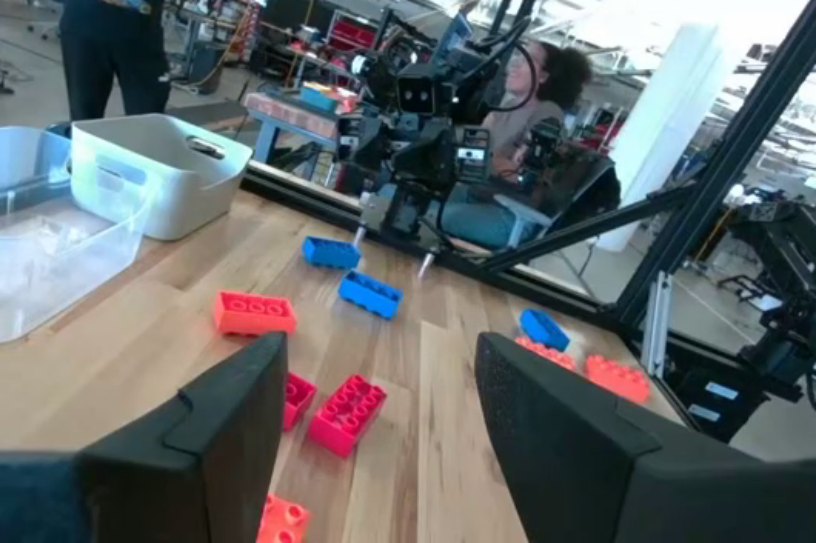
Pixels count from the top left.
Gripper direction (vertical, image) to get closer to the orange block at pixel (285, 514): down.
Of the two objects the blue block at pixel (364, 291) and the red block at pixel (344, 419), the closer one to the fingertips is the red block.
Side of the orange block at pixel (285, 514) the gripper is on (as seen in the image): right
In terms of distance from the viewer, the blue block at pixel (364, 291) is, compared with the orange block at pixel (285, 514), farther.
